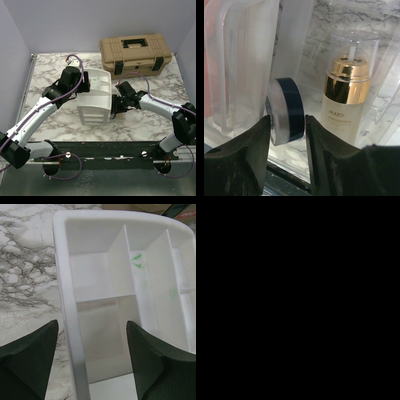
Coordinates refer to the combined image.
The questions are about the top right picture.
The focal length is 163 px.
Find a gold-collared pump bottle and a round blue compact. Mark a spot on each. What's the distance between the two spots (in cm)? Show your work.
Gold-collared pump bottle: at (343, 100), depth ≈ 13.1 cm
Round blue compact: at (290, 102), depth ≈ 13.4 cm
Offset across the image ≈ 4.3 cm
Depth offset = 13.4 - 13.1 = 0.3 cm
Total distance = √(offset across the image² + depth offset²) = √(4.3² + 0.3²) = 4.3 cm
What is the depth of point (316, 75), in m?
0.18
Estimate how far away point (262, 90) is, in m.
0.12
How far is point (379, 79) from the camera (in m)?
0.15
